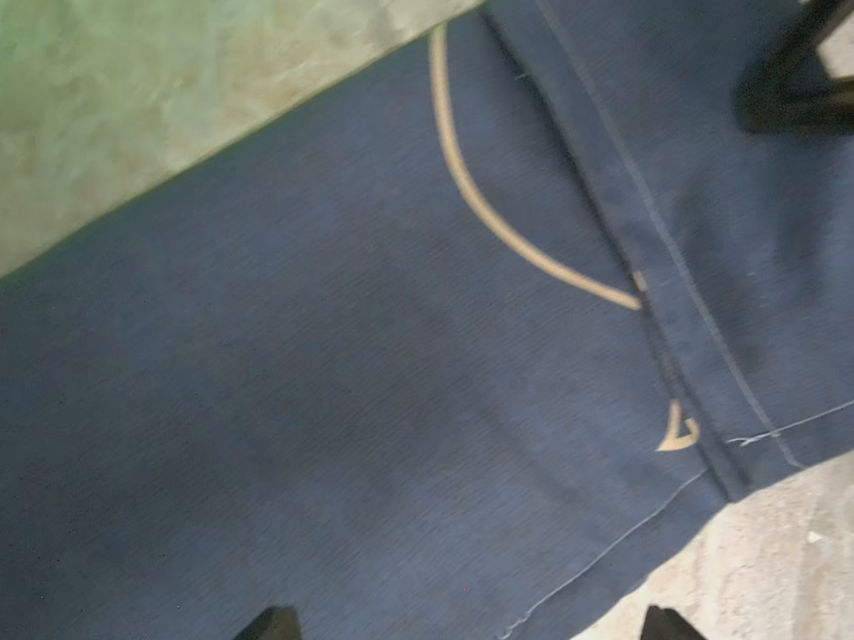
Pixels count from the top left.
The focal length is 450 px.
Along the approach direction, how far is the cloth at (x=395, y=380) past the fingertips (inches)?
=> Approximately 3.4 in.
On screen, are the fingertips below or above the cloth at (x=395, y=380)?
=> The fingertips appear below the cloth at (x=395, y=380) in the shot.
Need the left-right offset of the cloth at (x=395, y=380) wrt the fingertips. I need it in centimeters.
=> About 3.3 cm left, I think.
